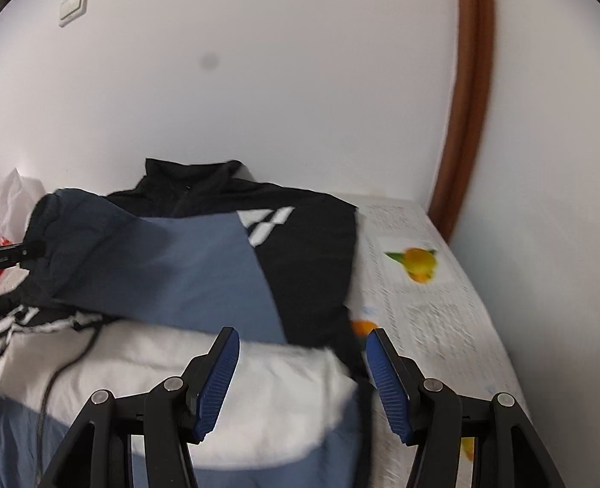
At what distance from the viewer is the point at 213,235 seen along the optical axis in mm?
354

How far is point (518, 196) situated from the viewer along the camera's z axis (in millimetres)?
309

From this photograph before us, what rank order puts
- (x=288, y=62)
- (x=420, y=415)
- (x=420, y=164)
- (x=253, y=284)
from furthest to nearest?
(x=420, y=164) → (x=288, y=62) → (x=253, y=284) → (x=420, y=415)

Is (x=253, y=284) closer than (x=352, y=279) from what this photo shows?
Yes

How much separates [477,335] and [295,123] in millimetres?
451

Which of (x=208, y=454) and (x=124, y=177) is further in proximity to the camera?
(x=124, y=177)

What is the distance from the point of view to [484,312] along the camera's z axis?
0.280 m

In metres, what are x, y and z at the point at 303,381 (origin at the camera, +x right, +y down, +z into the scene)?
(0.003, 0.119, 0.206)

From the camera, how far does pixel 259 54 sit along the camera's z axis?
380 millimetres

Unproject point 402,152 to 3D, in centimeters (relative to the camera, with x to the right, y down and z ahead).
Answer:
(20.5, -18.6, 48.0)

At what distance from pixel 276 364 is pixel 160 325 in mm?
136

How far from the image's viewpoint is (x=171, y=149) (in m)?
0.474

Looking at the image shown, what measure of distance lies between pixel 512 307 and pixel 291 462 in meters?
0.395

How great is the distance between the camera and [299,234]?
1.204ft

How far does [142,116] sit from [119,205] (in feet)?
0.623

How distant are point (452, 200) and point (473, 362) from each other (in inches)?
14.28

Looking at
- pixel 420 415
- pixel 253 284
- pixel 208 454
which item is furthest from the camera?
pixel 253 284

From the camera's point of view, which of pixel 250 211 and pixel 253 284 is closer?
pixel 253 284

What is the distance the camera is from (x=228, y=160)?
494mm

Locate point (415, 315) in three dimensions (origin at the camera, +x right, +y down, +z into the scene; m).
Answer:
(0.137, 0.083, 0.281)

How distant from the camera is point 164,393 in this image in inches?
2.40

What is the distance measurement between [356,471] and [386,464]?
0.036 m

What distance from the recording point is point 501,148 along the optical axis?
33.5 centimetres
